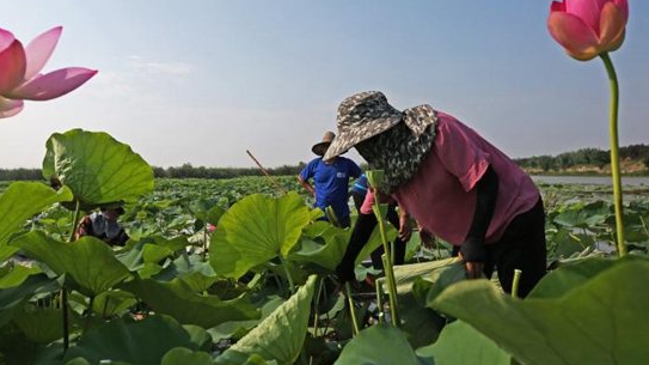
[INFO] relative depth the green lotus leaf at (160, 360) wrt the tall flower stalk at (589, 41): 0.3 meters
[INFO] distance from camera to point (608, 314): 0.6 meters
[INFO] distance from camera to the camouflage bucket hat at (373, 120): 2.1 meters
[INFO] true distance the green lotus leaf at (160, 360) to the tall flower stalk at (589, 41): 0.9 meters
